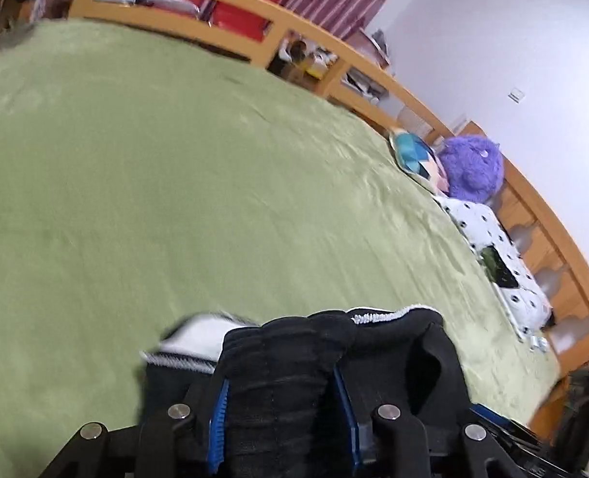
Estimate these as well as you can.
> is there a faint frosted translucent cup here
No.
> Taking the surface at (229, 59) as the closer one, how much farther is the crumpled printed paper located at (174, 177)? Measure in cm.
Not visible.
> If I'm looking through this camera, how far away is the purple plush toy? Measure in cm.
119.3
